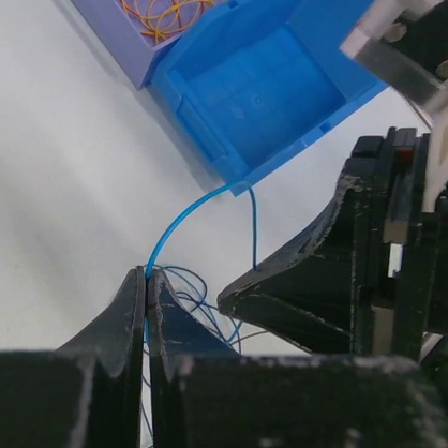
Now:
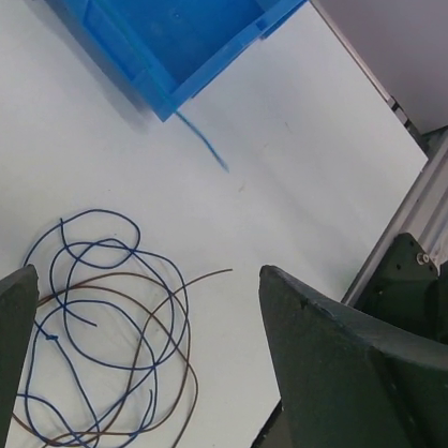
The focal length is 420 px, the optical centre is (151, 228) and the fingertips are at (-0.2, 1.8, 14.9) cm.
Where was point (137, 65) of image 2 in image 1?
[217, 151]
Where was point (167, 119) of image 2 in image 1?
[239, 195]
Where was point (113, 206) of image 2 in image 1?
[186, 264]
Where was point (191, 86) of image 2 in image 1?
[261, 171]
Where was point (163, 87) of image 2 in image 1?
[237, 171]
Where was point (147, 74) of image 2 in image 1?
[225, 160]
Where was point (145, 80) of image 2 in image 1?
[222, 163]
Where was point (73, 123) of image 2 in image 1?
[160, 193]
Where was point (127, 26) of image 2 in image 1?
[211, 120]
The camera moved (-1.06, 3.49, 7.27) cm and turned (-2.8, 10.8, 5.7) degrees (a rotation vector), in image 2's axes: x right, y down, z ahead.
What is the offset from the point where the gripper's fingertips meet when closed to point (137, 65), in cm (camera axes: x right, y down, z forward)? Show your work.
Match in image 1: (217, 151)
Lens distortion: small
Corrected for the turn = (217, 151) rotated by (2.8, -10.8, -5.7) degrees = (129, 128)
Disparity in y = 128 - 65 = 63 px
Pixels from centre = 128 - 228 = -100 px
Depth = (focal length * move down - pixels from centre * move ahead) / disparity = (420 * 3.49 - (-100) * 7.27) / 63 = (1465.8 - (-727)) / 63 = 2192.8 / 63 = 34.8 cm
Right of the camera = (x - centre x) * depth / focal length = (137 - 151) * 34.8 / 420 = -1.2 cm
Down from the camera = (y - centre y) * depth / focal length = (65 - 228) * 34.8 / 420 = -13.5 cm
Offset = (right, down, depth) - fingertips = (-1.2, -13.5, 34.8) - (-0.2, 1.8, 14.9) = (-1.0, -15.3, 19.9) cm
Would closing now pinch that exact spot? no
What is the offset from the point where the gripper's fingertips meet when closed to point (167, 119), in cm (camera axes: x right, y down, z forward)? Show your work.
Match in image 1: (239, 195)
Lens distortion: small
Corrected for the turn = (239, 195) rotated by (2.8, -10.8, -5.7) degrees = (154, 171)
Disparity in y = 171 - 119 = 52 px
Pixels from centre = 171 - 228 = -57 px
Depth = (focal length * move down - pixels from centre * move ahead) / disparity = (420 * 3.49 - (-57) * 7.27) / 52 = (1465.8 - (-414.39)) / 52 = 1880.19 / 52 = 36.2 cm
Right of the camera = (x - centre x) * depth / focal length = (167 - 151) * 36.2 / 420 = 1.4 cm
Down from the camera = (y - centre y) * depth / focal length = (119 - 228) * 36.2 / 420 = -9.4 cm
Offset = (right, down, depth) - fingertips = (1.4, -9.4, 36.2) - (-0.2, 1.8, 14.9) = (1.6, -11.2, 21.3) cm
Would closing now pinch that exact spot? no
